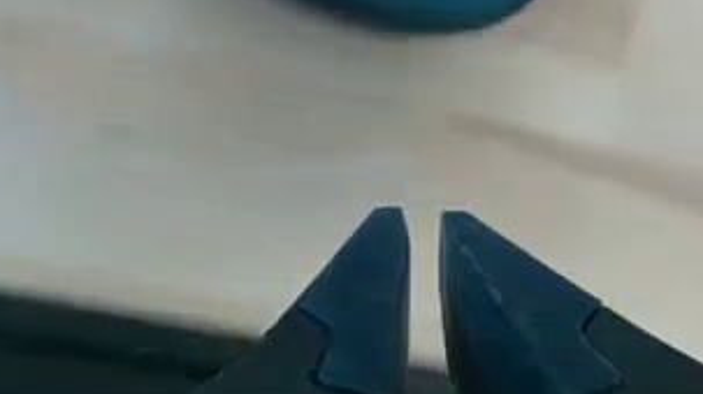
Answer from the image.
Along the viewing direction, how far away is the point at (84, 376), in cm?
16.8 centimeters, roughly.

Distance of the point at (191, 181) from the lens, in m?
Depth: 0.158 meters.

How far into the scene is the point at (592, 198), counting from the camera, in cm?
Looks like 16.4 centimeters.

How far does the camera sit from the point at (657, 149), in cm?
Looks like 16.2 centimeters.

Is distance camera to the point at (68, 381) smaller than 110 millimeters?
no

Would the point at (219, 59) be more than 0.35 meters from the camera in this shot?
no

